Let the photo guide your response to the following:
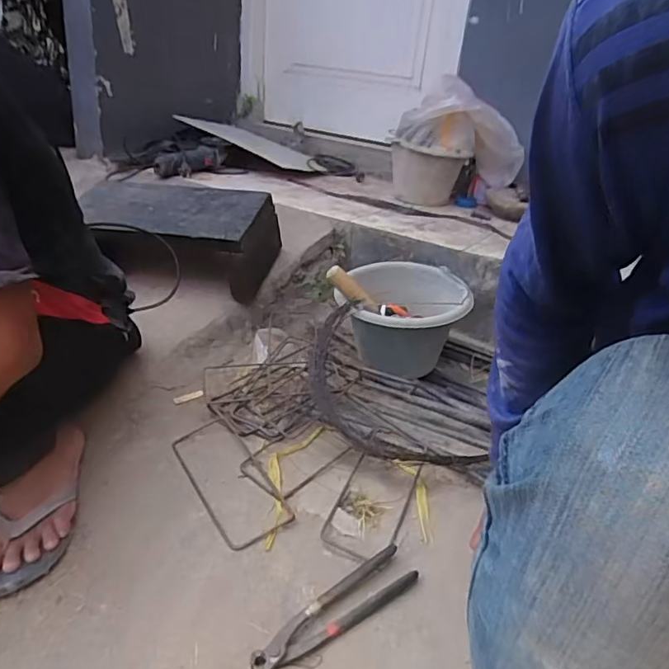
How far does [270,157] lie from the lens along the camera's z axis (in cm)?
162.3

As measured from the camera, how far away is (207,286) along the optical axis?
1131 millimetres

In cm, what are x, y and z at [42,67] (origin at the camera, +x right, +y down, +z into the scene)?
(-78.4, -71.8, 151.9)

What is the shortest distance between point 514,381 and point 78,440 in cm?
63.1

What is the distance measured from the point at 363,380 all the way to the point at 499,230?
574 mm

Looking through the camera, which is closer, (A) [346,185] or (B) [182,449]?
(B) [182,449]

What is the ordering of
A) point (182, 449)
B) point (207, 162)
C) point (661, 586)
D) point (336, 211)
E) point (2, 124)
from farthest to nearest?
point (207, 162), point (336, 211), point (182, 449), point (2, 124), point (661, 586)

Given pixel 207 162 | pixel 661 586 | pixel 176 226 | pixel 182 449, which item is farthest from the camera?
pixel 207 162

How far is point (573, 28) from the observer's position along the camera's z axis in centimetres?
19.8

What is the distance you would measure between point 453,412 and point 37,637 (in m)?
0.684

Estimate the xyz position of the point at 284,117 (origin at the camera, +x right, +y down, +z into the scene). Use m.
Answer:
(-0.171, -0.746, 1.903)

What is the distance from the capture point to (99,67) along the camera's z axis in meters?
1.550

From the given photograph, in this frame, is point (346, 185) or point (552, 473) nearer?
point (552, 473)

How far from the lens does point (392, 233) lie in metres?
1.239

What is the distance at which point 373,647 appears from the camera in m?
0.605

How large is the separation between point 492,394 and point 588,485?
395 mm

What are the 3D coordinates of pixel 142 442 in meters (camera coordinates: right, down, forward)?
(-0.301, 0.170, 0.857)

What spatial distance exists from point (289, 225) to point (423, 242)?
1.038 ft

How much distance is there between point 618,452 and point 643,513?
20mm

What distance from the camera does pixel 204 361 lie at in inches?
39.78

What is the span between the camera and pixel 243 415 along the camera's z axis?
2.950ft

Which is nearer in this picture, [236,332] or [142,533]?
[142,533]

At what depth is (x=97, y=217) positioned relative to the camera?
3.611 feet
